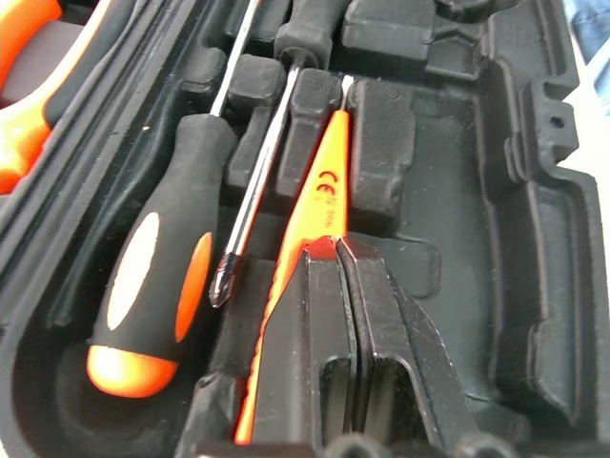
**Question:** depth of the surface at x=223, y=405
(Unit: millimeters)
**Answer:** 84 millimeters.

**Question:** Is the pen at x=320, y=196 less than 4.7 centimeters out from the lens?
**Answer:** No.

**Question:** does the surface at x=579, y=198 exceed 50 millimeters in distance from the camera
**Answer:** Yes.

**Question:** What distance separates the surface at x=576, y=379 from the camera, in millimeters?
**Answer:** 90 millimeters.

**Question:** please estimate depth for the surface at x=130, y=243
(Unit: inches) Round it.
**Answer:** 4 inches.

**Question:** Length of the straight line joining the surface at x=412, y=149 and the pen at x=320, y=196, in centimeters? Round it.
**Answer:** 3 centimeters.

